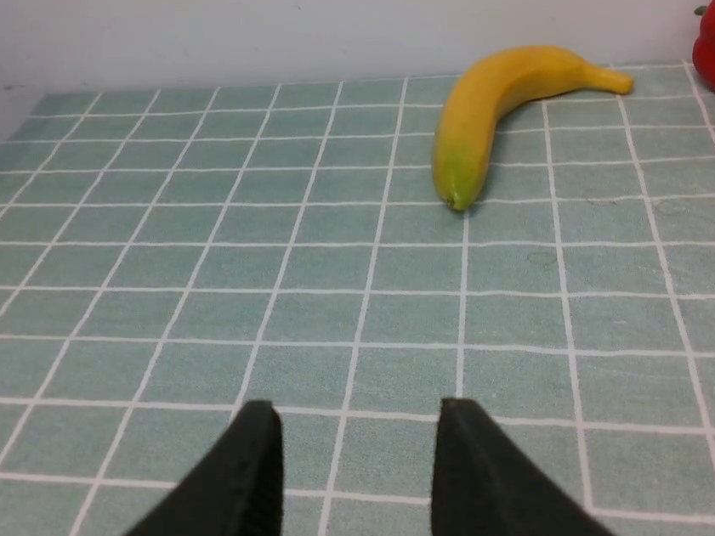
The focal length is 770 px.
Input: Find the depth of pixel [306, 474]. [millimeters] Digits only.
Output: 293
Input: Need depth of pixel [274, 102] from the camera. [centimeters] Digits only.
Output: 53.8
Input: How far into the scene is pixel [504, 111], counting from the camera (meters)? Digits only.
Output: 0.475
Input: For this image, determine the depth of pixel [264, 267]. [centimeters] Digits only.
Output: 39.6
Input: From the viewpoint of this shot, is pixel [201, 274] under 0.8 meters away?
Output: yes
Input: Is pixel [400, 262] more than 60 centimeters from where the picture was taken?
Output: no
